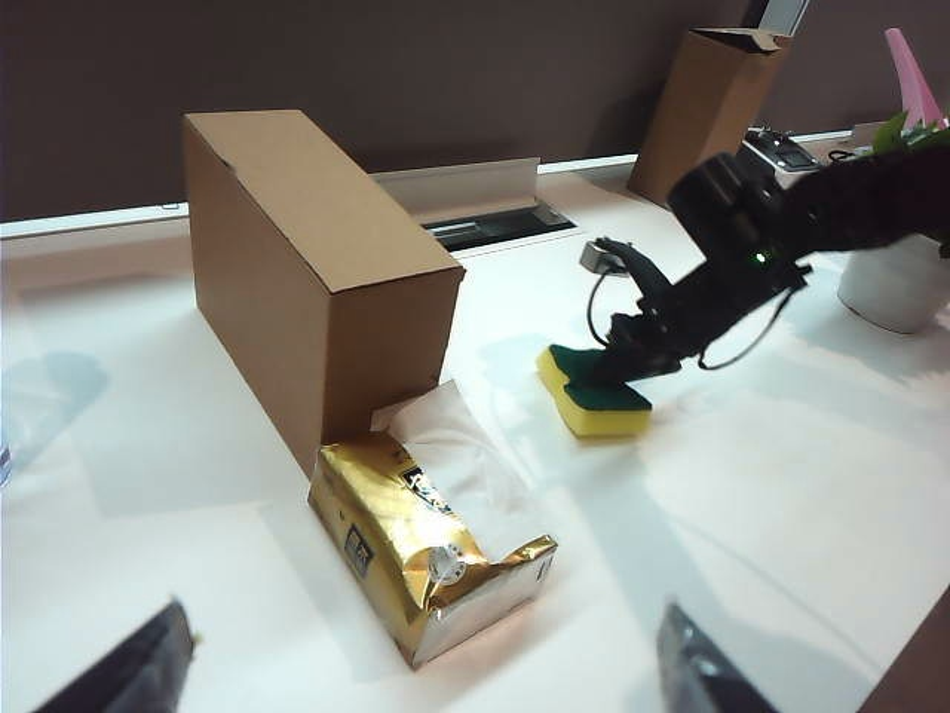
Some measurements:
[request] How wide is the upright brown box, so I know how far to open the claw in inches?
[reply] roughly 10.2 inches
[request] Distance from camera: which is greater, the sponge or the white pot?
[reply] the white pot
